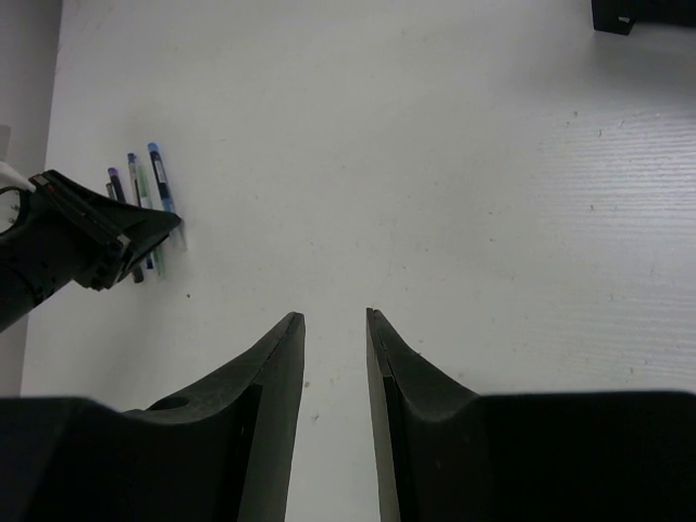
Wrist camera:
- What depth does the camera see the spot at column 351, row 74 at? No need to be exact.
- approximately 35cm
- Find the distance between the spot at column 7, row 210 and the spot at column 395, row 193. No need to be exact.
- approximately 31cm
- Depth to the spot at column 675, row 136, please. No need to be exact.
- approximately 23cm
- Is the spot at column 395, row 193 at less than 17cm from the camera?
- no
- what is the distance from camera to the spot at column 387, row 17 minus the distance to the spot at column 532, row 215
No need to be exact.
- approximately 7cm
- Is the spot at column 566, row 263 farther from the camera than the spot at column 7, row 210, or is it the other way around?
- the spot at column 7, row 210
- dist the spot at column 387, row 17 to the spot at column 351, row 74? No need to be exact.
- approximately 5cm
